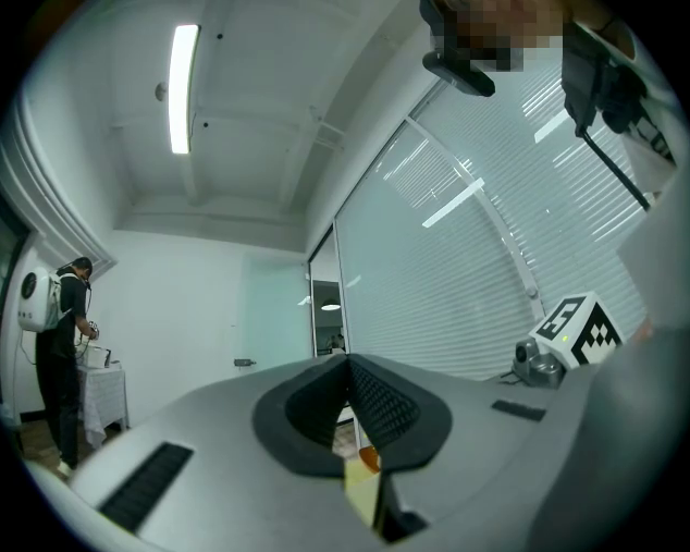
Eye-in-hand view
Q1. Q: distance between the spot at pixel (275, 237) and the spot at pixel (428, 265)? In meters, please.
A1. 1.94 meters

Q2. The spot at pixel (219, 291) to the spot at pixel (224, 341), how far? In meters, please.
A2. 0.52 meters

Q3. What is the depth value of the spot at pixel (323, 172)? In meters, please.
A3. 1.94 meters

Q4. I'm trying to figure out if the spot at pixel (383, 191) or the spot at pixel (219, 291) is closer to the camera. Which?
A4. the spot at pixel (383, 191)

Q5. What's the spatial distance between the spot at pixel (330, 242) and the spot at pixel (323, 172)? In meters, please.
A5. 1.01 meters

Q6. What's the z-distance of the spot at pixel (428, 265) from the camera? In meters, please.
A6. 0.64 meters

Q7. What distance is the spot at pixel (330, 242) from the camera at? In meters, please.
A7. 1.78 meters

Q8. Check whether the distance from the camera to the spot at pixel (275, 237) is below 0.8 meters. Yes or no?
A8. no

